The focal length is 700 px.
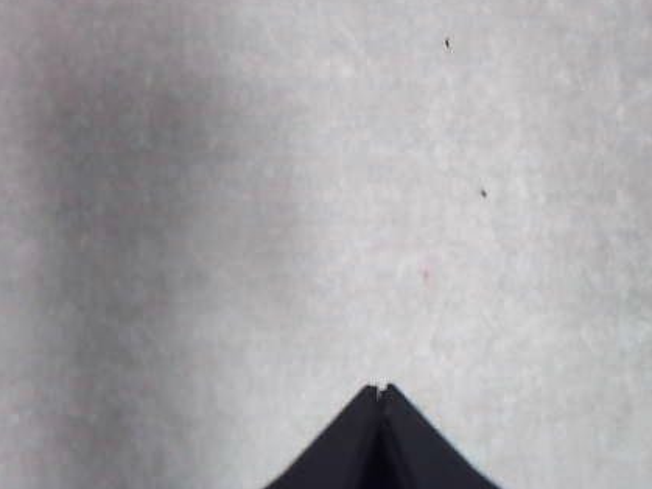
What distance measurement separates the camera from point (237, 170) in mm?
293

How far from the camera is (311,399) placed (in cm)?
28.3

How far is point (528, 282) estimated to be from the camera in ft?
1.050

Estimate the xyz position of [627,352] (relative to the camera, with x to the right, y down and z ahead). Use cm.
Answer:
(14.4, 5.2, 32.7)

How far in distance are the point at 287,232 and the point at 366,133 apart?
59 millimetres

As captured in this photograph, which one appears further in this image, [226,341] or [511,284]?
[511,284]

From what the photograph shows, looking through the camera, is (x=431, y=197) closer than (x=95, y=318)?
No

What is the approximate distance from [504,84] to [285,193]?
12.4 cm

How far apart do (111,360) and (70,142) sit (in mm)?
84

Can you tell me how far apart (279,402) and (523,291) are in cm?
12.3

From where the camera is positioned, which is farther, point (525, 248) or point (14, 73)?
point (525, 248)

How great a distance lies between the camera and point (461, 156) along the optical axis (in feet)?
1.060

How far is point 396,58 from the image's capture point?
1.061 feet

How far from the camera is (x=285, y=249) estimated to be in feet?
0.958

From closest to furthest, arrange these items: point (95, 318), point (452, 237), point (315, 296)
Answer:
point (95, 318)
point (315, 296)
point (452, 237)

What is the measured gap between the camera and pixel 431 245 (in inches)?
12.22

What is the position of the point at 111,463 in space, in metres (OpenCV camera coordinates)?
(-0.077, 0.079, 0.259)

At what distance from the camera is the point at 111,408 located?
0.263 metres

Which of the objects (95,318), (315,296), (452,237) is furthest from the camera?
(452,237)

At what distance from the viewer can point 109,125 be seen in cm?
28.3

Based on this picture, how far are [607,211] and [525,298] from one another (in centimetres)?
6.6

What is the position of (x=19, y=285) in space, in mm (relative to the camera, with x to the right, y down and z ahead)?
(-109, 15, 263)

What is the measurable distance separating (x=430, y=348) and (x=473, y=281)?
3.7cm
